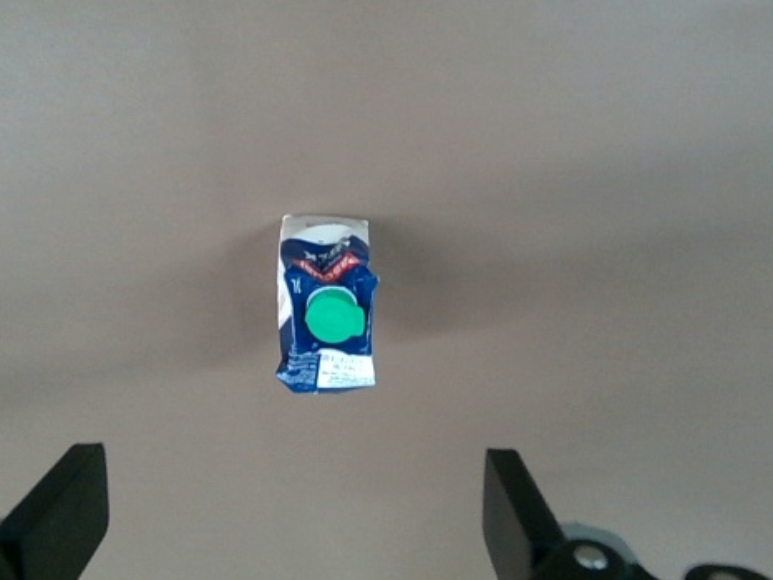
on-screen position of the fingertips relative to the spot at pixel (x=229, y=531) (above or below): above
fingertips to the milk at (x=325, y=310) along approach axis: 22.7 centimetres
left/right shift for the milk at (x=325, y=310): right 0.2 centimetres
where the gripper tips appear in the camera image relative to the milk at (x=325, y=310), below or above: below
